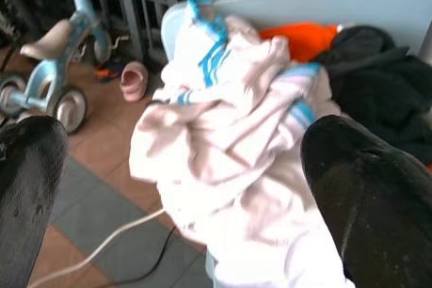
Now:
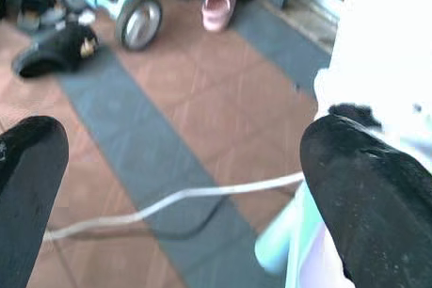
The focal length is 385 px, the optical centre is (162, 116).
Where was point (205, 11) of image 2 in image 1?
[123, 87]
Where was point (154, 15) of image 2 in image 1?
[79, 100]
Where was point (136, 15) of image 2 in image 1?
[63, 104]
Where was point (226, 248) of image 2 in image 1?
[182, 276]
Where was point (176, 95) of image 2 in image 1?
[112, 161]
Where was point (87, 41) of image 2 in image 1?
hidden
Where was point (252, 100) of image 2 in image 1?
hidden
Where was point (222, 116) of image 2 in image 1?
hidden
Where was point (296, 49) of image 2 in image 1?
hidden
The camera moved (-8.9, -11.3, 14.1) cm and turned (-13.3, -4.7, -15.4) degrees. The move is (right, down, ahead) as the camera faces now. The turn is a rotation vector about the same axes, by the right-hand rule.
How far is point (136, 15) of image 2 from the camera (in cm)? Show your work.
Same point in image 1: (63, 104)
Lens distortion: small
Without the rotation = (63, 104) rotated by (13.3, 4.7, 15.4) degrees = (111, -8)
Disparity in x = 111 − 136 = -25 px
Pixels from centre = 111 − 162 = -51 px
Depth = (focal length × move right − pixels from centre × move ahead) / disparity = (385 × (-8.9) − (-51) × 14.1) / (-25) = (-3426.5 − (-719.1)) / (-25) = -2707.4 / (-25) = 108.3 cm
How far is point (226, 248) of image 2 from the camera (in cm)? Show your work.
Same point in image 1: (182, 276)
Lens distortion: small
Without the rotation = (182, 276) rotated by (13.3, 4.7, 15.4) degrees = (182, 184)
Disparity in y = 184 − 248 = -64 px
Pixels from centre = 184 − 116 = 68 px
Depth = (focal length × move down − pixels from centre × move ahead) / disparity = (385 × (-11.3) − 68 × 14.1) / (-64) = (-4350.5 − 958.8) / (-64) = -5309.3 / (-64) = 83.0 cm
